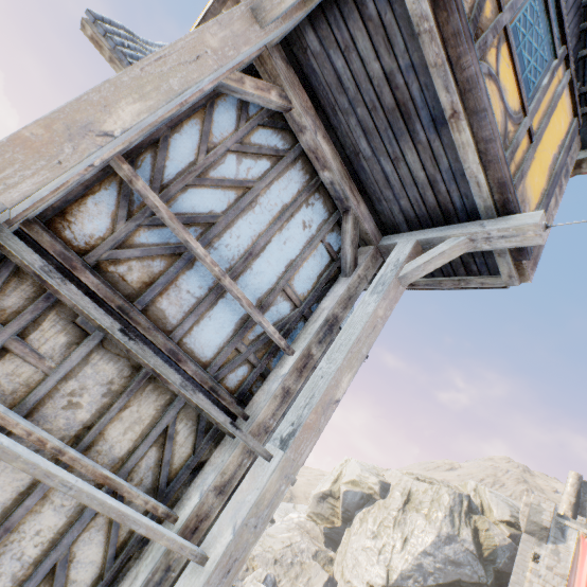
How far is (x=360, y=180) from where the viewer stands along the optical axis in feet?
13.9

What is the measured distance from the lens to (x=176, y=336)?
3.18 meters

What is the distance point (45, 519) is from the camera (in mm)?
2529

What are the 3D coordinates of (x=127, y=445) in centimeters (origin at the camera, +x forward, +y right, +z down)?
(292, -147, 135)

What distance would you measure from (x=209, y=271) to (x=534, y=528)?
111 feet

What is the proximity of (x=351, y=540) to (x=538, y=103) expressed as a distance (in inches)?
1461

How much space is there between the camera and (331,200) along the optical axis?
180 inches

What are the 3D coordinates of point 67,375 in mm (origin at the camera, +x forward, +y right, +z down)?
(2650, -1802, 660)

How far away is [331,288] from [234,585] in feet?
43.9

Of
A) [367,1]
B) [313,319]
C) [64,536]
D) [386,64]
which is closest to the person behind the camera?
[64,536]

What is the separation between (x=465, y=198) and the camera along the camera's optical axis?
3646 mm

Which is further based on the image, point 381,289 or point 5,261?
point 381,289

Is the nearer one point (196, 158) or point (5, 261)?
point (5, 261)

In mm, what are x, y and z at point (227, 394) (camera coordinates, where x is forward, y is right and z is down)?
(3496, -693, 1068)

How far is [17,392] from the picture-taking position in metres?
2.45

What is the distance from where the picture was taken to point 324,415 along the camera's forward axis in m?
3.09

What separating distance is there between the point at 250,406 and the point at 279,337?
30.9 inches

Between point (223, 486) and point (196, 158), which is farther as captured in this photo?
point (196, 158)

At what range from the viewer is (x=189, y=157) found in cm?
333

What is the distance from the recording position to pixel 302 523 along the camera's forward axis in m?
36.0

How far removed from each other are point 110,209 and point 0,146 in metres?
1.20

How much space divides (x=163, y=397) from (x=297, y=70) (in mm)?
3597

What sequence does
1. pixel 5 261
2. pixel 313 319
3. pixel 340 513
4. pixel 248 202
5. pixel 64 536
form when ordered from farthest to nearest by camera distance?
pixel 340 513 → pixel 313 319 → pixel 248 202 → pixel 64 536 → pixel 5 261
